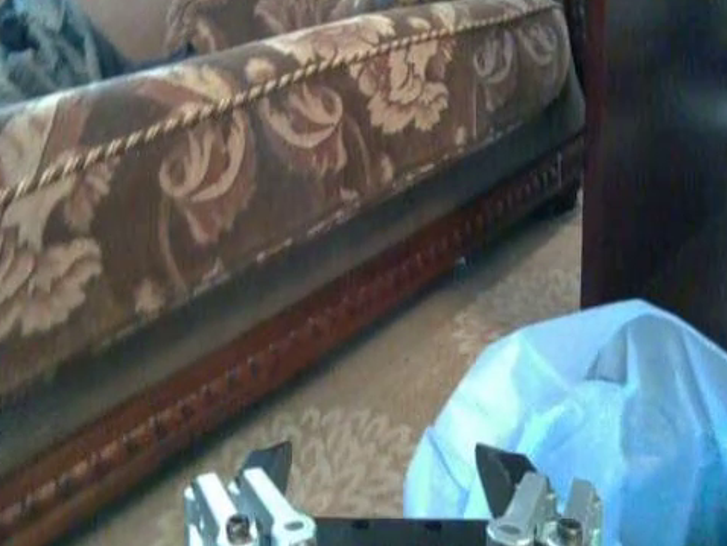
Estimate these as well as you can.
Operator: Depth estimate for the point at (364,231), please.
Robot: 90.8 cm
Operator: Can you tell how far the point at (596,28) is from the camera?
Robot: 66.3 cm
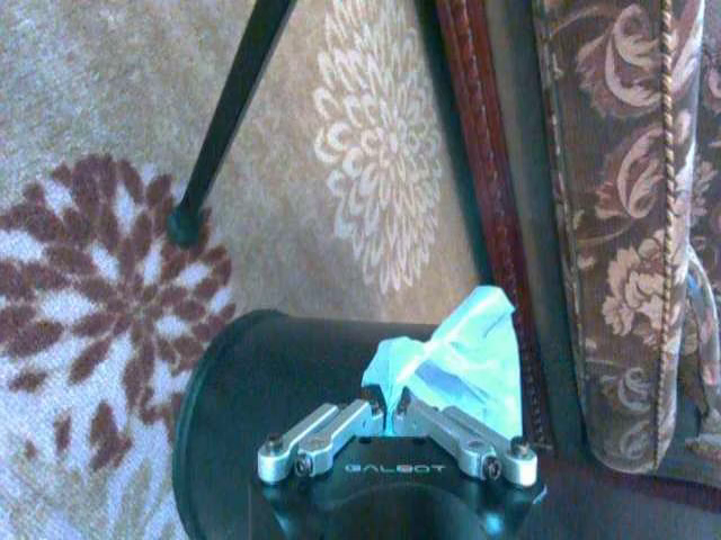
Operator: Depth estimate for the point at (260,205), please.
Robot: 45.9 cm
Operator: Can you tell how far the point at (426,152) is from the camera?
Robot: 82.0 cm
